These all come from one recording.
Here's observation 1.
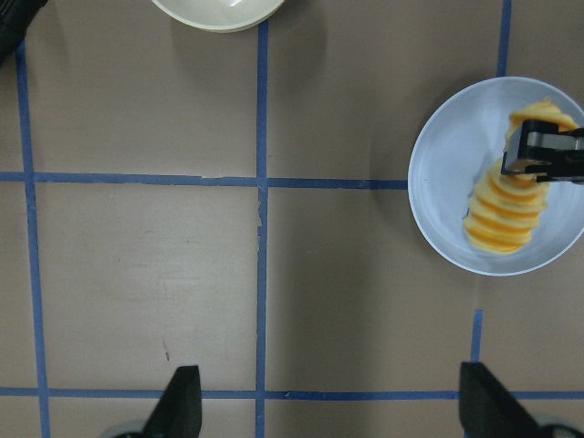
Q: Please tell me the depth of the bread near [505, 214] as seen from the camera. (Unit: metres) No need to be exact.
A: 0.41m
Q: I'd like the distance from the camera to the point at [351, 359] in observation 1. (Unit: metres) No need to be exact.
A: 0.47m
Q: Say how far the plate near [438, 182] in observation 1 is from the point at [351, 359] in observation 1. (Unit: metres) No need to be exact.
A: 0.22m
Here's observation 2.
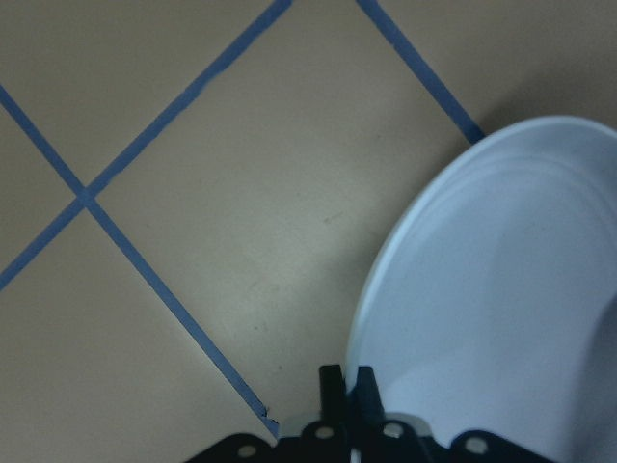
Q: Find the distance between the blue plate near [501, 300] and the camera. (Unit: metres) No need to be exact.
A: 0.21m
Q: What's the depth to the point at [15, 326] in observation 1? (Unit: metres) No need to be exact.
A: 0.46m
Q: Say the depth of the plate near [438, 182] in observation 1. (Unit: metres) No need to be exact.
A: 0.45m
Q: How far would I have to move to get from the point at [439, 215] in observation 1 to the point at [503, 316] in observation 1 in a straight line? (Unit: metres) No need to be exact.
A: 0.14m
